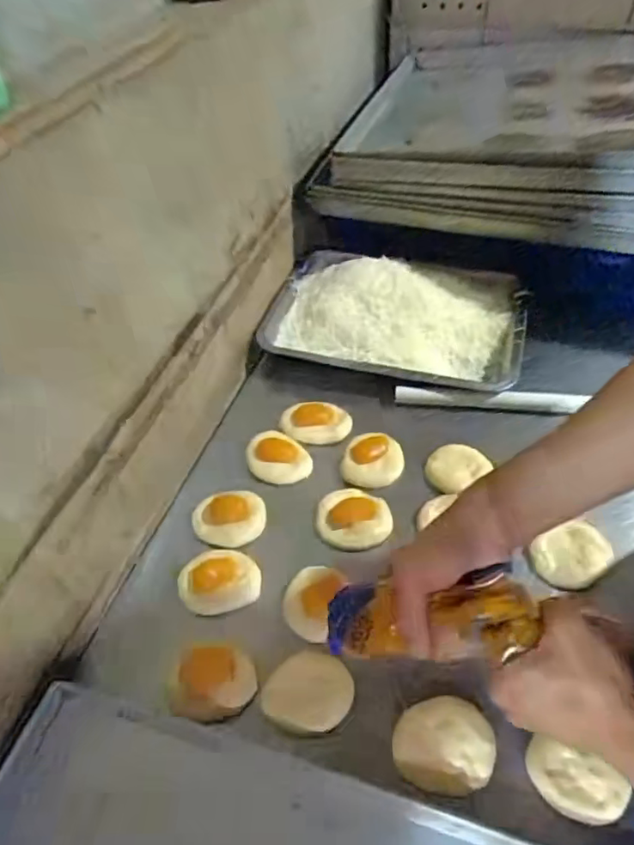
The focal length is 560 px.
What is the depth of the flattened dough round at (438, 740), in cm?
44.8
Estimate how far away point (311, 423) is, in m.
0.676
